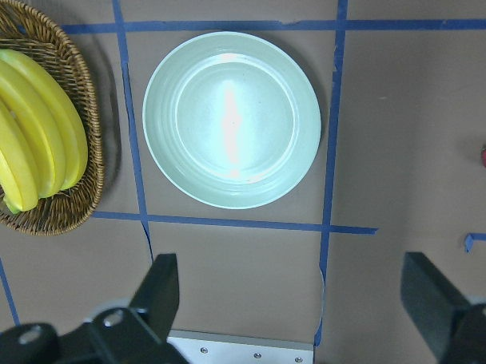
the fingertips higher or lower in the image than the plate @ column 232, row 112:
lower
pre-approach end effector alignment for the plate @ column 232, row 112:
5 centimeters to the left / 5 centimeters up
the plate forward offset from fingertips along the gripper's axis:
27 centimeters
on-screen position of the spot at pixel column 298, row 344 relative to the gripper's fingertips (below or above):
below
